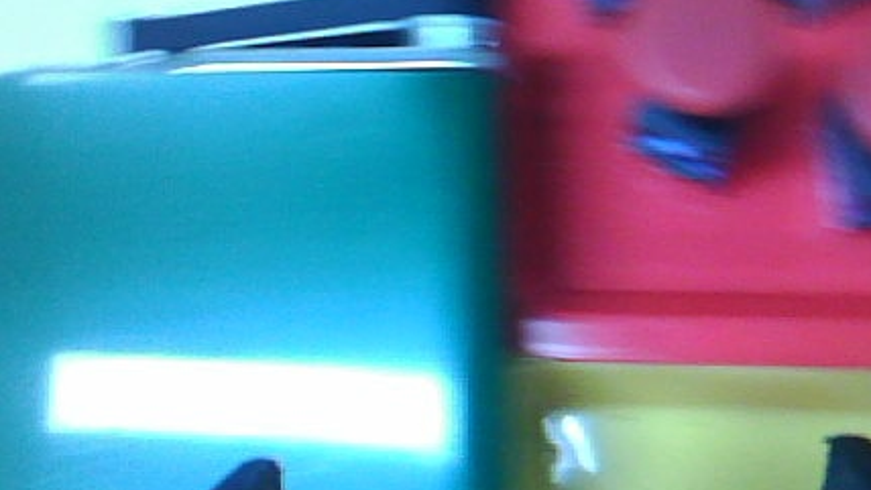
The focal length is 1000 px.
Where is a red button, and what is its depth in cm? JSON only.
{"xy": [703, 41], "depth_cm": 24.2}
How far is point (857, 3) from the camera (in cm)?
31.4
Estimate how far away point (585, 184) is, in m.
0.317
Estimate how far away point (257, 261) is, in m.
0.250
